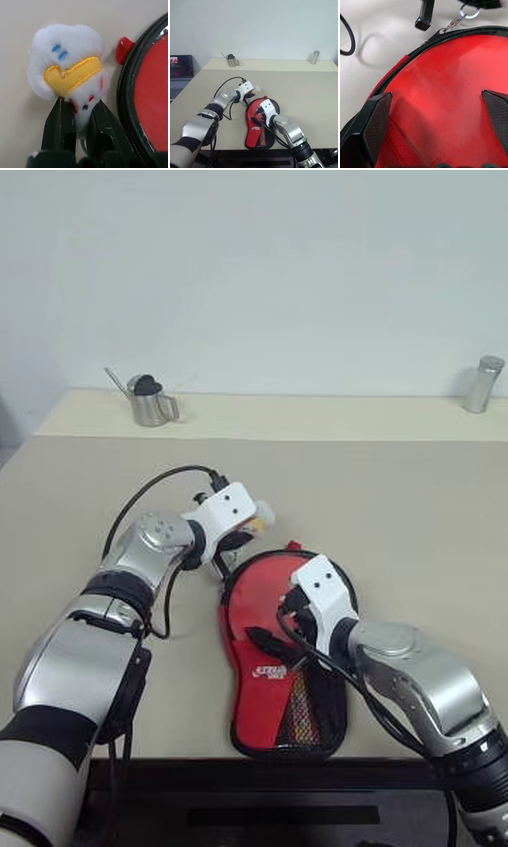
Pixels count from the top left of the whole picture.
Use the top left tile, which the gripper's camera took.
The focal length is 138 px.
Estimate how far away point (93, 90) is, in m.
0.074
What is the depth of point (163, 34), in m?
0.131
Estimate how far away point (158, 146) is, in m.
0.110
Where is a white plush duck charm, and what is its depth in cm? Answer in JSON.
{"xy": [67, 71], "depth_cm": 7.6}
